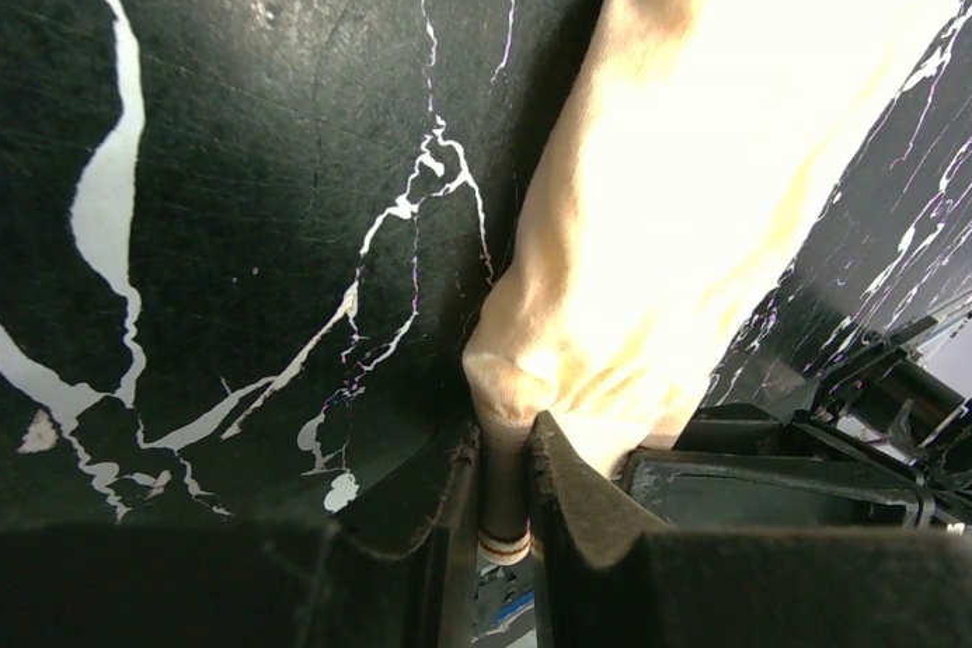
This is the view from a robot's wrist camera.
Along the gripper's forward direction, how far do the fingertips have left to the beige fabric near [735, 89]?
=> 2.7 cm more.
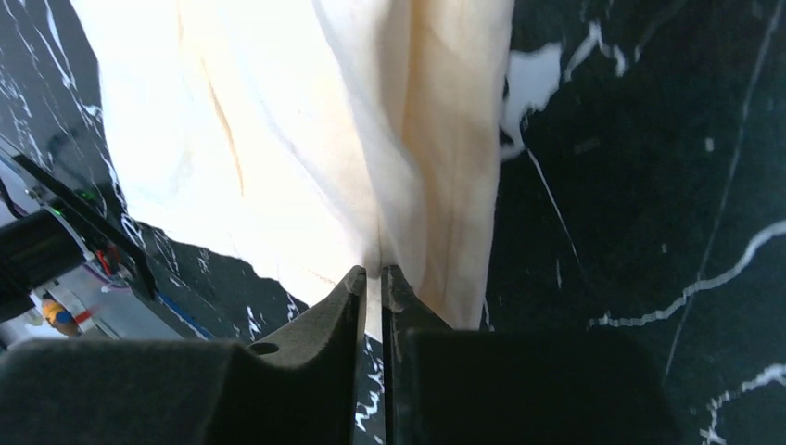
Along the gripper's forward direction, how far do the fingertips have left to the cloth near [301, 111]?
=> 3.2 cm more.
